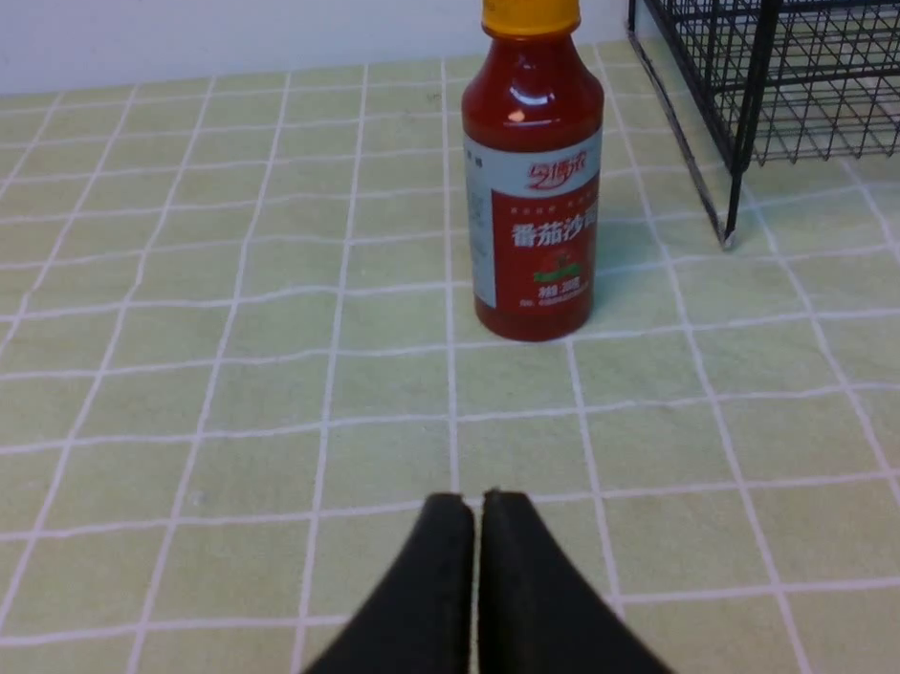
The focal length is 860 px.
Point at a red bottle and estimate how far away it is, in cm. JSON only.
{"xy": [531, 101], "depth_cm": 29.3}
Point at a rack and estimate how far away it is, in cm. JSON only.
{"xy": [833, 70], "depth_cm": 49.9}
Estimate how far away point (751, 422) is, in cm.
31.3
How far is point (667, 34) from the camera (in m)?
0.46
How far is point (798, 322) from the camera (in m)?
0.35
